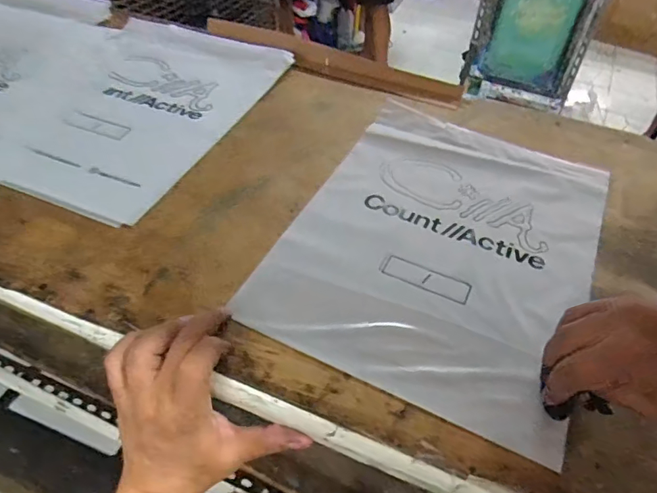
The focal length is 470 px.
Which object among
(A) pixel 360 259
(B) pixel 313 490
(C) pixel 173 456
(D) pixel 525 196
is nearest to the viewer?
(C) pixel 173 456

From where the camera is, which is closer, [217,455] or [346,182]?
[217,455]

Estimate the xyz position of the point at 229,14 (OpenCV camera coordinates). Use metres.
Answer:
(-0.414, -0.975, 2.023)

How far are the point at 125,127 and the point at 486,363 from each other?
17.94 inches

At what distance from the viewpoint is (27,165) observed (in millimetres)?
485

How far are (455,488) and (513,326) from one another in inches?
5.39

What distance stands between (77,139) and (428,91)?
42.9 cm

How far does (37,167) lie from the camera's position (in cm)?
48.5

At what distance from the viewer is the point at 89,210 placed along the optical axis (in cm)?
45.1

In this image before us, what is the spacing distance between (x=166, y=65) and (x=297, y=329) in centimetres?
44.9

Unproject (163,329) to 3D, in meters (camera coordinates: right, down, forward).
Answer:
(-0.119, 0.060, 0.347)

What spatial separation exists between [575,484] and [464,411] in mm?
81

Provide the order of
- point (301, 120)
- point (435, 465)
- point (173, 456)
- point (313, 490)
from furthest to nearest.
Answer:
point (313, 490) > point (301, 120) > point (173, 456) > point (435, 465)

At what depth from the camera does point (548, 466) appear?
308 millimetres

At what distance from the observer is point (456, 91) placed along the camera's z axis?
62.3cm

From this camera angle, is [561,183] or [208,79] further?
[208,79]

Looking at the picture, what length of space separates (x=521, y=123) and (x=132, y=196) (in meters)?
0.47

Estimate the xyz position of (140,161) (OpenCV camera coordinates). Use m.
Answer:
(-0.196, -0.089, 0.504)

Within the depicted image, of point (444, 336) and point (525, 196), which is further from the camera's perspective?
point (525, 196)

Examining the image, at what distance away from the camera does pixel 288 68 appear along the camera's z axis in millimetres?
647

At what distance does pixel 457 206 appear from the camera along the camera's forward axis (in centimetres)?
47.6

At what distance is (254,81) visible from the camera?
619 mm

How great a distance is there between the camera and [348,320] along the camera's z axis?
384mm
